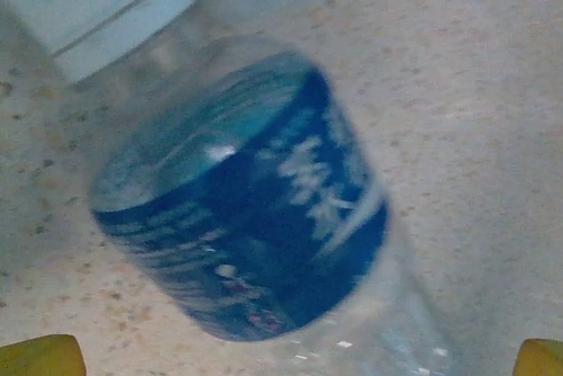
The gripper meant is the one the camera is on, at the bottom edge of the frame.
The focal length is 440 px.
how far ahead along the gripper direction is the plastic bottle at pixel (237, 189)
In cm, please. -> 0.6
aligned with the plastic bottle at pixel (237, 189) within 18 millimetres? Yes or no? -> no
